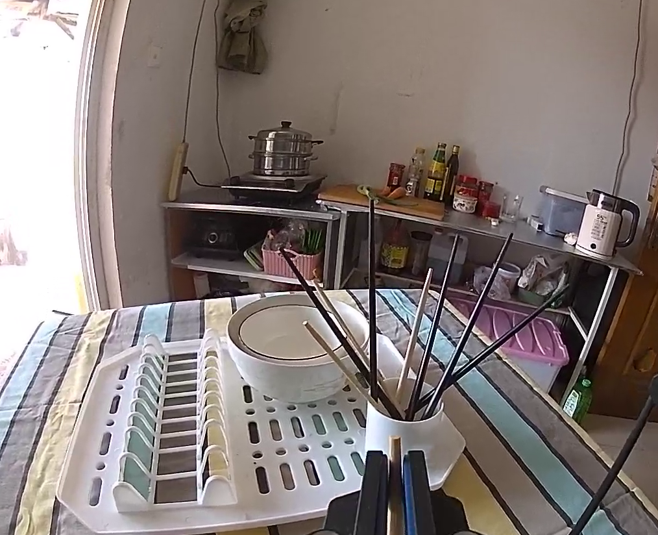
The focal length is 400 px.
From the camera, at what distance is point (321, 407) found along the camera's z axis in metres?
0.414

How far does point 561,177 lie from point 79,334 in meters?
1.794

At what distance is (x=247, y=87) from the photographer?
178.7 centimetres

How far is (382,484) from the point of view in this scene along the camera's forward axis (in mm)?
91

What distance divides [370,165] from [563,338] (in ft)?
3.792

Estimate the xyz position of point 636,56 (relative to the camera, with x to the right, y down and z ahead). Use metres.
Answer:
(1.291, -1.093, 1.246)

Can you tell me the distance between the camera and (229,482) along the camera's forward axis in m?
0.275

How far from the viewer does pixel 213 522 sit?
0.260 metres

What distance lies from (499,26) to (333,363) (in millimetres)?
1748

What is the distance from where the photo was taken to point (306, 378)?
1.201ft

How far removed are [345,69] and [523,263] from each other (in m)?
1.191

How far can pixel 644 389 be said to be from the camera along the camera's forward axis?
1.330 m

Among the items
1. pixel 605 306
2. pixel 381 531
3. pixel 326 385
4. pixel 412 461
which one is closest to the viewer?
pixel 381 531

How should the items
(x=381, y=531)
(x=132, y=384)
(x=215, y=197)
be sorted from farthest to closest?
(x=215, y=197)
(x=132, y=384)
(x=381, y=531)

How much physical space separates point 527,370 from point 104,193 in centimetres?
167.7

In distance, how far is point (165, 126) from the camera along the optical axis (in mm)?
1423

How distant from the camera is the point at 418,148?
168.0cm

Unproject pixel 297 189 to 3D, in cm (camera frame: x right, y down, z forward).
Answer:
(-11.8, -28.6, 143.5)

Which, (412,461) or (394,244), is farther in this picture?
(394,244)

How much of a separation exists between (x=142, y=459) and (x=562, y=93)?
1.884 metres

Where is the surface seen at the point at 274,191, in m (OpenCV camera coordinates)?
(-0.204, -0.281, 1.443)

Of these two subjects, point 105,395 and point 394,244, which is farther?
point 394,244
